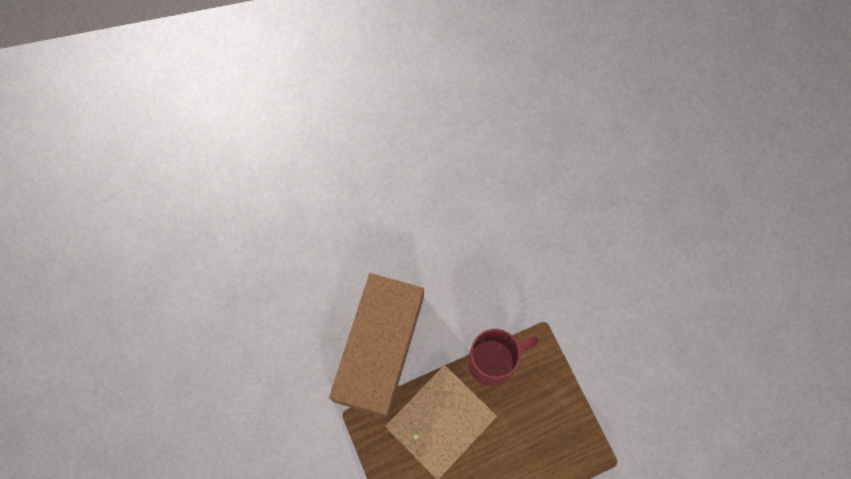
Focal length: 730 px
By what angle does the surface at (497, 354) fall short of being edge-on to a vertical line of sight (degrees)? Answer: About 90°
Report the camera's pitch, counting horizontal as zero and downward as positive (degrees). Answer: About 71°
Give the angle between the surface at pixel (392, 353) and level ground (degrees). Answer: About 0°
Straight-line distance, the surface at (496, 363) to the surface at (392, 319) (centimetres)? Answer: About 17.6 cm
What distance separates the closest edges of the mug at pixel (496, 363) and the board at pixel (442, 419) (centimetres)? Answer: About 1.8 cm
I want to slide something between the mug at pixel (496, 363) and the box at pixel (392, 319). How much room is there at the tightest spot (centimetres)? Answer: About 9.1 cm
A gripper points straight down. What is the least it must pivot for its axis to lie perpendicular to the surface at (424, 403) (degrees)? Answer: About 0°
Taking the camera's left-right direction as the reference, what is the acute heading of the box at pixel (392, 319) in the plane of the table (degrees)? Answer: About 74°
